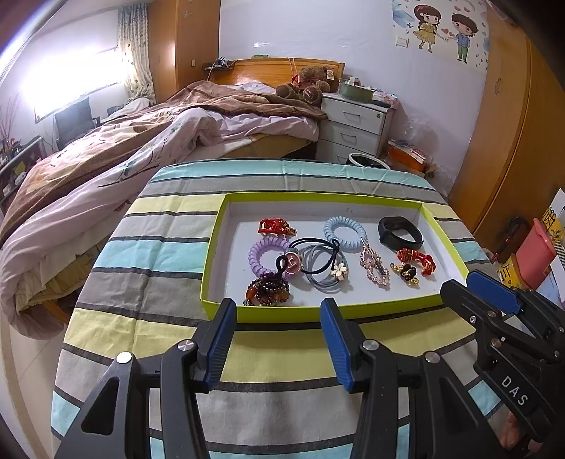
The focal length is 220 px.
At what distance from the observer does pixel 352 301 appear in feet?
0.627

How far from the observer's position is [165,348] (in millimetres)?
148

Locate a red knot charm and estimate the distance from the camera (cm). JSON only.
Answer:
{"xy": [275, 226], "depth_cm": 23.2}

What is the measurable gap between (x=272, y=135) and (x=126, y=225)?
875mm

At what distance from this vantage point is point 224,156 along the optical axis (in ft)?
2.515

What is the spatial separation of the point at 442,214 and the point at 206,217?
39.6 cm

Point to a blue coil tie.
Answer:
[344,230]

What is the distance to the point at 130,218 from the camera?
0.846 feet

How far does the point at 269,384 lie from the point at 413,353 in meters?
0.132

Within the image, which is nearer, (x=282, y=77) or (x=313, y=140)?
(x=313, y=140)

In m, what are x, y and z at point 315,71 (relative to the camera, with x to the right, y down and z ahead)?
(0.240, -1.203, 1.112)

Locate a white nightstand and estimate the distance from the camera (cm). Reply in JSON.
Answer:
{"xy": [355, 127], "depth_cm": 106.5}

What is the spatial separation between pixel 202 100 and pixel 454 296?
192.0 cm

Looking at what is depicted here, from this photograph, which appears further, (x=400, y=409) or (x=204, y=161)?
(x=204, y=161)

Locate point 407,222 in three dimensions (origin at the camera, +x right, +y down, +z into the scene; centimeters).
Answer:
(17.5, -3.4, 26.2)

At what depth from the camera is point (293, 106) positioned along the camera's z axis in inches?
43.26

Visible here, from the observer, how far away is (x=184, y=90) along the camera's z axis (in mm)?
1541

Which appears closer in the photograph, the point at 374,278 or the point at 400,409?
the point at 400,409

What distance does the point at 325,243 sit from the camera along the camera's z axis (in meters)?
0.231

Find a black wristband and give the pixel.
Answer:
(401, 233)

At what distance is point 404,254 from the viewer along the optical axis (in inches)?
8.88

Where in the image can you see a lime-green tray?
(314, 313)

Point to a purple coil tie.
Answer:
(263, 252)
